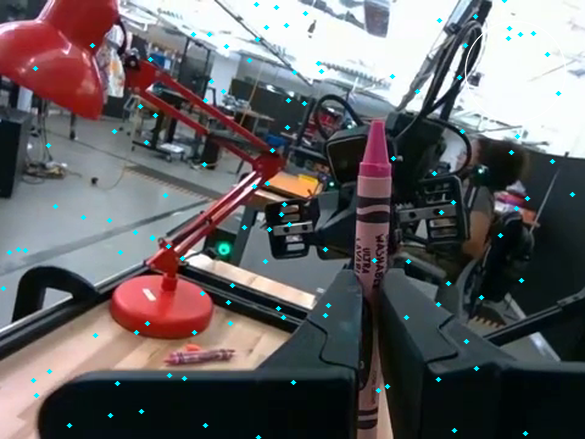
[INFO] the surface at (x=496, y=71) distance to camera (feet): 15
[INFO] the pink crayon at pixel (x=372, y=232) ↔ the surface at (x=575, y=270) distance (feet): 13
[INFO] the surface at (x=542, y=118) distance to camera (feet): 15
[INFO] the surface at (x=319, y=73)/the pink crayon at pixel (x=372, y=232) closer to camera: pink crayon at pixel (x=372, y=232)
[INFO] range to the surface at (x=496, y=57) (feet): 15
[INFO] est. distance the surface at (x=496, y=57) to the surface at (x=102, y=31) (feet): 17
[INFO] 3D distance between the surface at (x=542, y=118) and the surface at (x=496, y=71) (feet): 3
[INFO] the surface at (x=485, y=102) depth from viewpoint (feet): 15
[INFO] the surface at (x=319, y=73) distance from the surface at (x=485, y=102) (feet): 7
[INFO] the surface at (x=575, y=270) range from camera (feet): 10
